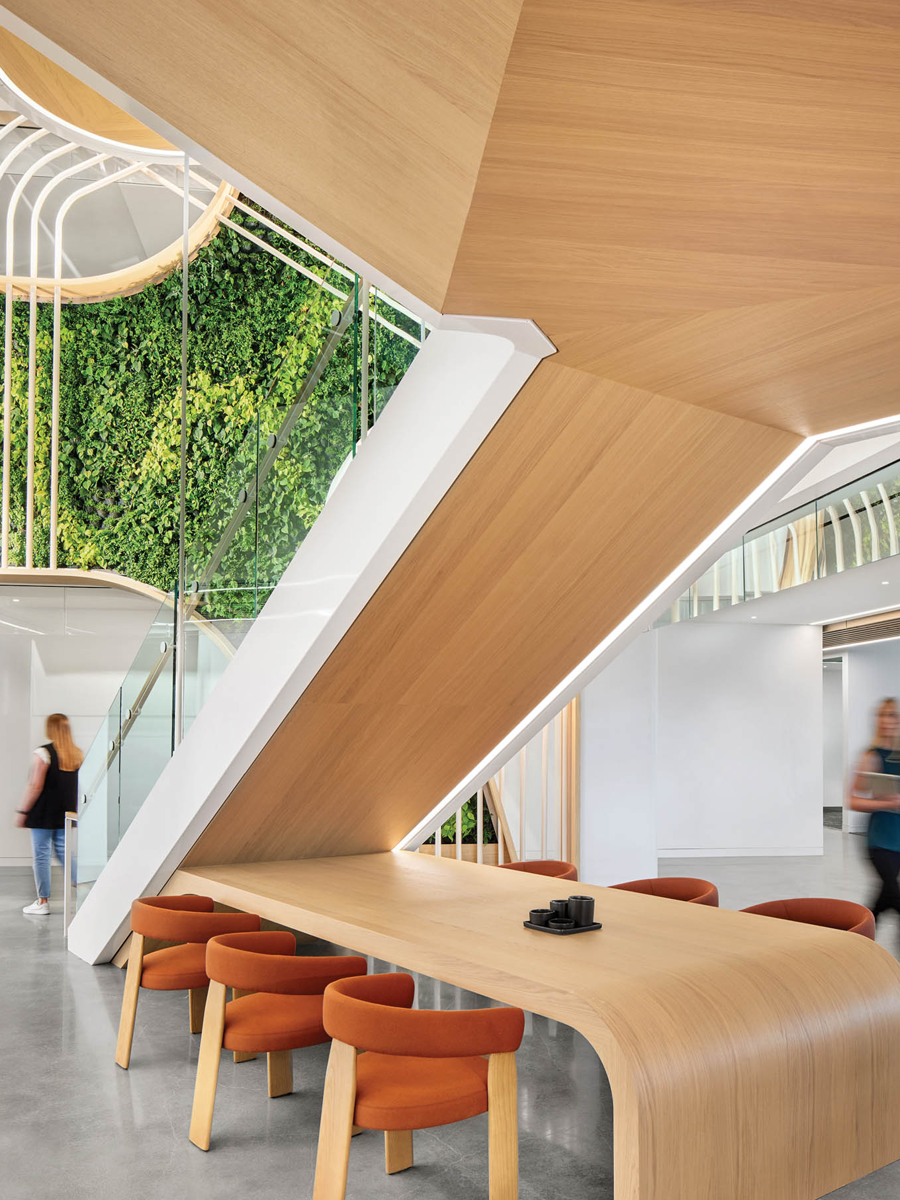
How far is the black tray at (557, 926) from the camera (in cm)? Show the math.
Edge pixels: (524, 927), (601, 929)
Actual size ≈ 33.0 cm
Apparent size = √((601 - 524)² + (929 - 927)²) = 77 px
Focal length ≈ 1070 px
Distance = focal length · actual size / apparent size = 1070 · 33.0 / 77 = 458.6 cm
